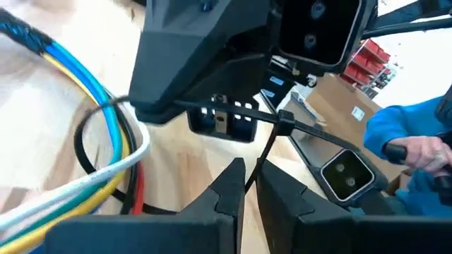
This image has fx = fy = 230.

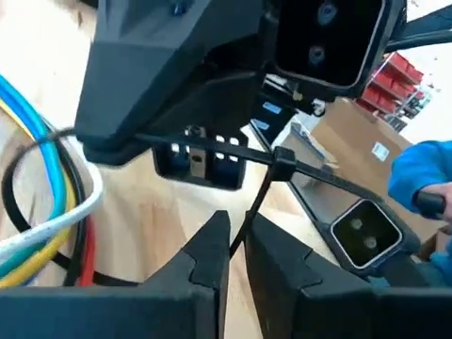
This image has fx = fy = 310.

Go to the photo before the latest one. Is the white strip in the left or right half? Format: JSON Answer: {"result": "left"}
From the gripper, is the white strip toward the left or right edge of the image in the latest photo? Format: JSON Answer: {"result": "left"}
